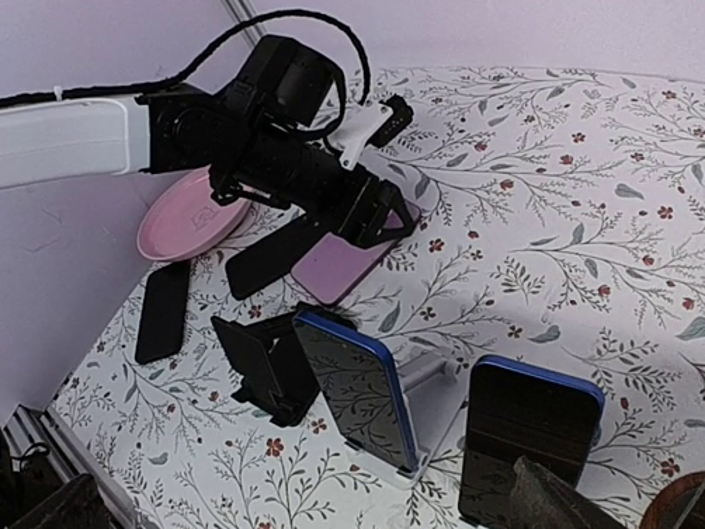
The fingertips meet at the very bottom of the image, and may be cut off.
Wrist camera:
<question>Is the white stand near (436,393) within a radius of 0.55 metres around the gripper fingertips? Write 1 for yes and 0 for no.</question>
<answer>1</answer>
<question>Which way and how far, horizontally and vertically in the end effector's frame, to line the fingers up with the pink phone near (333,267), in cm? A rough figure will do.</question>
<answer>To line the gripper up with the pink phone near (333,267) in its own frame, it should move 3 centimetres to the right and 14 centimetres down.</answer>
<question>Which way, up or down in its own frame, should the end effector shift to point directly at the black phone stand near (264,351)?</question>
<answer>To aim directly at the black phone stand near (264,351), the end effector must shift, in its own frame, down.</answer>
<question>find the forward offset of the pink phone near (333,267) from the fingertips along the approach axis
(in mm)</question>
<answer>Roughly 395 millimetres ahead of the tips.</answer>
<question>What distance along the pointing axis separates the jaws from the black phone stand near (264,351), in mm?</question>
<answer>234 millimetres forward.</answer>
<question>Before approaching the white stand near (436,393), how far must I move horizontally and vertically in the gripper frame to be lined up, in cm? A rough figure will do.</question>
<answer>In the tool frame, pointing the fingers straight at the white stand near (436,393) calls for a shift of 11 centimetres to the right and 17 centimetres down.</answer>
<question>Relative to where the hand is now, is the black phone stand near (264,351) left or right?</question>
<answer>Going by the photo, left.</answer>
